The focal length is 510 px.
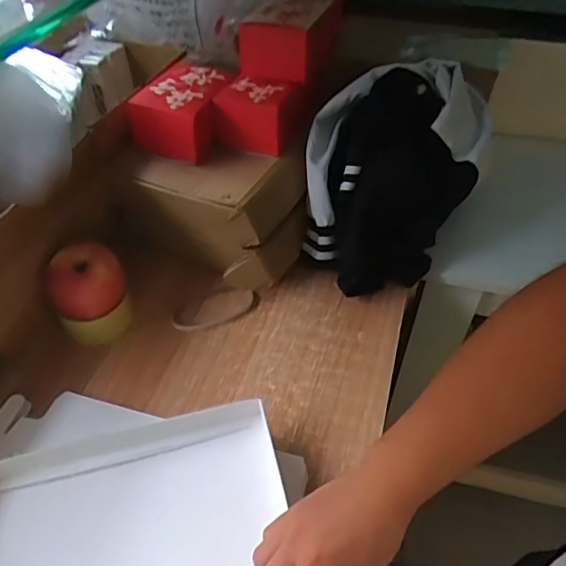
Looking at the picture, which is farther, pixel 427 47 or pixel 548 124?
pixel 548 124

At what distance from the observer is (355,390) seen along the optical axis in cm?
55.7

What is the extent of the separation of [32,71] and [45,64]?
1.7 cm

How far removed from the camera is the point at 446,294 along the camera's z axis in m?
0.713

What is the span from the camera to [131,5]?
0.675 metres

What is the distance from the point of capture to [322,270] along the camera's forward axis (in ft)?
2.258

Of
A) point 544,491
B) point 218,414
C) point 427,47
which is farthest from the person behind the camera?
point 544,491

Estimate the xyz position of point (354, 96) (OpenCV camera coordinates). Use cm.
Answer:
(8.9, -23.2, 63.2)

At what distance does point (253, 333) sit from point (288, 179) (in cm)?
19.9

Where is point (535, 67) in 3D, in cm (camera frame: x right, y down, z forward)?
(38.0, -32.4, 76.4)

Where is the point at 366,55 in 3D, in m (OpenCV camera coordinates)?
(0.140, -0.381, 0.848)

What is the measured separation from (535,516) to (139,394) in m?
1.032

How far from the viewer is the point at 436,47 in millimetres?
757

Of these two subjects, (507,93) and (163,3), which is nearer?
(163,3)

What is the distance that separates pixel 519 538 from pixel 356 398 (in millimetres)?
910

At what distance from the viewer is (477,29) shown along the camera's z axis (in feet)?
2.609

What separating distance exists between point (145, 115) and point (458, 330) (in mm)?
535

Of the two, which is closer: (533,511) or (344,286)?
(344,286)

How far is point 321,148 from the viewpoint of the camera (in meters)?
0.626

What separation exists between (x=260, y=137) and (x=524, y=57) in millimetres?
450

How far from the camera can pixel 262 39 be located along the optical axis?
0.614 metres

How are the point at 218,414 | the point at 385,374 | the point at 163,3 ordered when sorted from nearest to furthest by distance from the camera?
the point at 218,414, the point at 385,374, the point at 163,3

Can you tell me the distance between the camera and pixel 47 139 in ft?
1.793
